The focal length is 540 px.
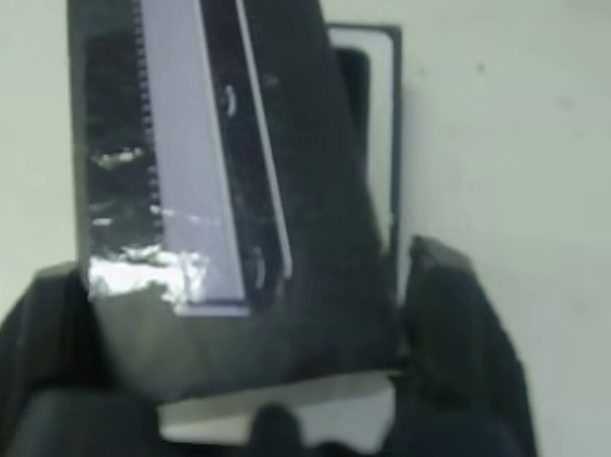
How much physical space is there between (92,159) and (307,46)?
0.049 m

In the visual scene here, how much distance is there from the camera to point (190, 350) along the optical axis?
8.8 centimetres

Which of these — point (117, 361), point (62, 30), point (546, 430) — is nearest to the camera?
point (117, 361)

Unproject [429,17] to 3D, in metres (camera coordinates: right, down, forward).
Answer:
(0.046, -0.079, 0.226)

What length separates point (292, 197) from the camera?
101mm

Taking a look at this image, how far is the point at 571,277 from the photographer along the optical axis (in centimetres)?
16.7

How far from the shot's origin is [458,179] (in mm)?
186

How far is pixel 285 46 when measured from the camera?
11.6 cm

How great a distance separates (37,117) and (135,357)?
140 mm

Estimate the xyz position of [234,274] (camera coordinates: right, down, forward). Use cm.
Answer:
(-1.2, 0.8, 9.4)

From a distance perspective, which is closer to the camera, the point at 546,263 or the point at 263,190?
the point at 263,190

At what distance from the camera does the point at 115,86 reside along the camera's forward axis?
11.2cm

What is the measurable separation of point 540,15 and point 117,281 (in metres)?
0.199

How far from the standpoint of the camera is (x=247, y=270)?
94 mm

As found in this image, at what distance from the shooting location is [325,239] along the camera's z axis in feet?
0.319

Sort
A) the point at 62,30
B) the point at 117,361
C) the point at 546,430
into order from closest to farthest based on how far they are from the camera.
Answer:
1. the point at 117,361
2. the point at 546,430
3. the point at 62,30

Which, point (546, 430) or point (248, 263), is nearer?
point (248, 263)

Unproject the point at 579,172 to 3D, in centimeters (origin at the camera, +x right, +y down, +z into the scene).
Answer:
(8.6, -1.7, 18.8)

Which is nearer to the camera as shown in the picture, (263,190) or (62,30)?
(263,190)

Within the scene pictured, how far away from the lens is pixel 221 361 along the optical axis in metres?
0.087

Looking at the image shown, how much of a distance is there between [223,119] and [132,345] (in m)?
0.048

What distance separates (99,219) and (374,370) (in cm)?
5.7

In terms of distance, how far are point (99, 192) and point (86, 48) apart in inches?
1.40
